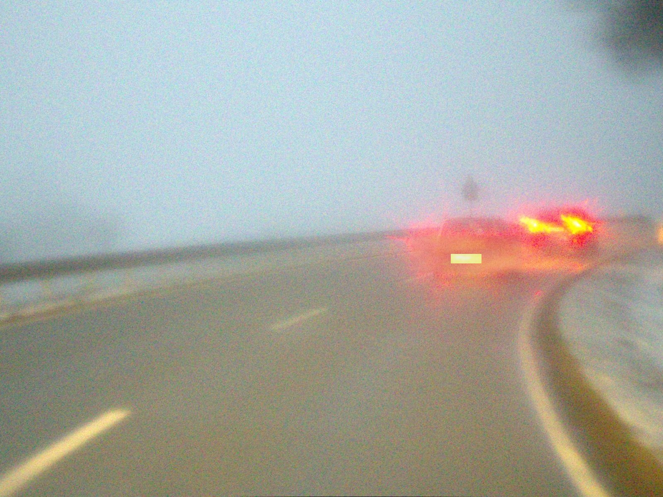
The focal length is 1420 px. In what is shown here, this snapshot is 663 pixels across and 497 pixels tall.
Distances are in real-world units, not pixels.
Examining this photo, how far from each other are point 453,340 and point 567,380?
12.4ft

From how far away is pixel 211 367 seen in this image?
1382 centimetres

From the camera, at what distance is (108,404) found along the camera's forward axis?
11.1 meters

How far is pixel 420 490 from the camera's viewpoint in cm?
813

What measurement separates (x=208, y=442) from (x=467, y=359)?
19.4 ft

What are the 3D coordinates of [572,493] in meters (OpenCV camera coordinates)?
(1.36, 1.37, 7.99)

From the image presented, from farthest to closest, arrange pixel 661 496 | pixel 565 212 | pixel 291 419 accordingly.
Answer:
pixel 565 212, pixel 291 419, pixel 661 496

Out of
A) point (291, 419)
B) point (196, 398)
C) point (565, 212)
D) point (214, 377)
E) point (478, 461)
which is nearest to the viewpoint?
point (478, 461)

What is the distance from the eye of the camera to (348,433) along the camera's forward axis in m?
9.93

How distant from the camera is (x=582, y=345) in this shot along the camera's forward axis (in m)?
16.1

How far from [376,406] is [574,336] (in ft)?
22.8

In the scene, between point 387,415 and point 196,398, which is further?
point 196,398

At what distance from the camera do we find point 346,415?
10942mm

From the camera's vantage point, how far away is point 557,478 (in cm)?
844

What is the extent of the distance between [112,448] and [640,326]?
13.1m

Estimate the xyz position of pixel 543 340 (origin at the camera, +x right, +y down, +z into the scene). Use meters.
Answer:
(2.61, 1.13, 17.51)

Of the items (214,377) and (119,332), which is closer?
(214,377)

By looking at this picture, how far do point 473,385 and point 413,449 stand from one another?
3.57 meters

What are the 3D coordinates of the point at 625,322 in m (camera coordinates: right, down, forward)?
(4.45, 1.12, 21.46)

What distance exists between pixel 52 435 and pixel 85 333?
7.79 meters

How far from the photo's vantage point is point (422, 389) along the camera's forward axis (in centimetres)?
1258

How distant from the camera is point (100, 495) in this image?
776cm

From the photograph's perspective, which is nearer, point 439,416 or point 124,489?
point 124,489
